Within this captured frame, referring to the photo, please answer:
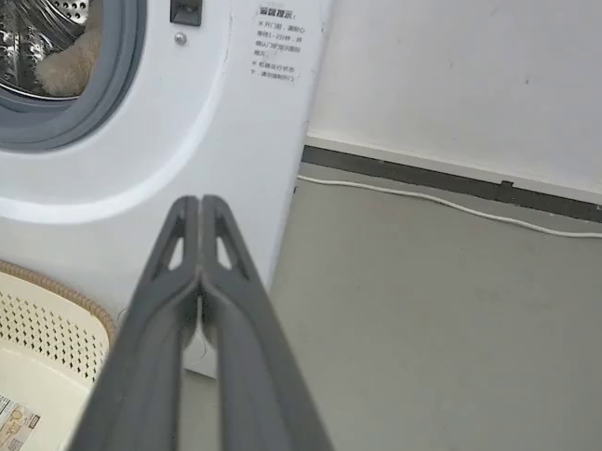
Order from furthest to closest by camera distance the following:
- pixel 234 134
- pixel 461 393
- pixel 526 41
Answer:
pixel 526 41 → pixel 461 393 → pixel 234 134

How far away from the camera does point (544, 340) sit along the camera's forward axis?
30.54 inches

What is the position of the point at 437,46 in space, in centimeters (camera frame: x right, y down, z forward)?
(22.2, -29.9, 80.0)

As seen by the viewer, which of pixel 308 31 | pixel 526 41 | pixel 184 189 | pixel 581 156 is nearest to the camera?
pixel 308 31

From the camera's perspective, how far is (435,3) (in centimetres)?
75.6

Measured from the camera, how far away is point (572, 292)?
85.8cm

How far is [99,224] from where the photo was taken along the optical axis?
41.7 centimetres

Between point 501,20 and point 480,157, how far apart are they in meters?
0.254

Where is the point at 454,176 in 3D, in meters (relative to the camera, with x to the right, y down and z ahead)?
(0.283, -0.097, 0.954)

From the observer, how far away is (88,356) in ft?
1.730

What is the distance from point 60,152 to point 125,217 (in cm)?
9.0

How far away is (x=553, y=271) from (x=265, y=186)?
2.264ft

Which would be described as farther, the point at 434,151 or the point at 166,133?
the point at 434,151

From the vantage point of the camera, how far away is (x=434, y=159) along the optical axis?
939 mm

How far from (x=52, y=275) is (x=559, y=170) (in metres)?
0.878

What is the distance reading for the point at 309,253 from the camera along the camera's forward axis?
0.813 m

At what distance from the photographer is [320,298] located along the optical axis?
0.749 m

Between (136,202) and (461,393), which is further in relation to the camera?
(461,393)

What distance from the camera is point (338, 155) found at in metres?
0.963

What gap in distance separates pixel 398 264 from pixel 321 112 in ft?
1.038

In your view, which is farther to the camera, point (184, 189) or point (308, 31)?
point (184, 189)

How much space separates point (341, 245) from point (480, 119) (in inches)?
13.05

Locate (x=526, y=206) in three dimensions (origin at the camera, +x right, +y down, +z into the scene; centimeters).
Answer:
(41.4, -4.0, 97.9)
